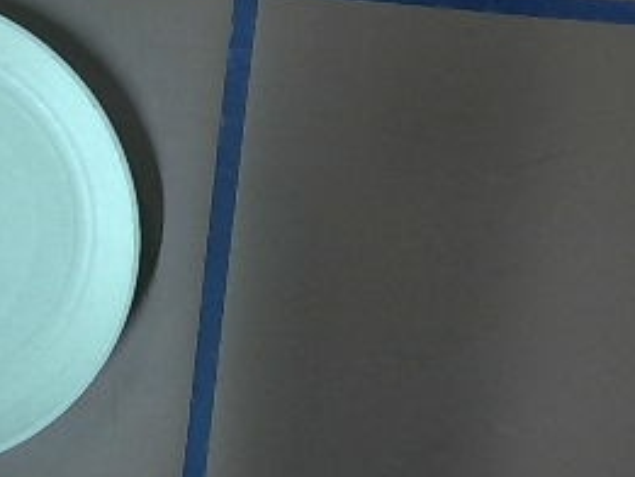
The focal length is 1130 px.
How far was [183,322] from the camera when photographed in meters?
0.489

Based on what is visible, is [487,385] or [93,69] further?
[487,385]

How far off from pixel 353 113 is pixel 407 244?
0.061m

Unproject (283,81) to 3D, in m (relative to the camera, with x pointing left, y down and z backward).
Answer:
(0.014, -0.065, -0.468)

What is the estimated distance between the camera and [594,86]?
0.476m

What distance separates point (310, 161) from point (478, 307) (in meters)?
0.095

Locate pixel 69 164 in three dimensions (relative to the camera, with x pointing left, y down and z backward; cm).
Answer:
(10.4, -3.1, -46.7)

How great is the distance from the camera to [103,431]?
0.497 meters

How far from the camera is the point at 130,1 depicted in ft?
1.496

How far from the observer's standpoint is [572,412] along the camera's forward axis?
50.7 cm

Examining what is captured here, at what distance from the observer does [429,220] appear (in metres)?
0.485

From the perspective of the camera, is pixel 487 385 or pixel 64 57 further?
pixel 487 385

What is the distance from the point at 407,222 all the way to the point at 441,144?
3.6 cm

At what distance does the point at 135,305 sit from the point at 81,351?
0.101 ft

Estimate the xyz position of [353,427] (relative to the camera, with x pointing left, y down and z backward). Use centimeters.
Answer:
(-1.5, 8.1, -50.4)

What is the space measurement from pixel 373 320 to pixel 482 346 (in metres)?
0.048

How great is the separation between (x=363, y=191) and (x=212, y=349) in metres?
0.095

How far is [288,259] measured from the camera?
19.10 inches

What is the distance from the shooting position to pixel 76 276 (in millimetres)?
476

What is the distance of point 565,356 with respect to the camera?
1.644ft
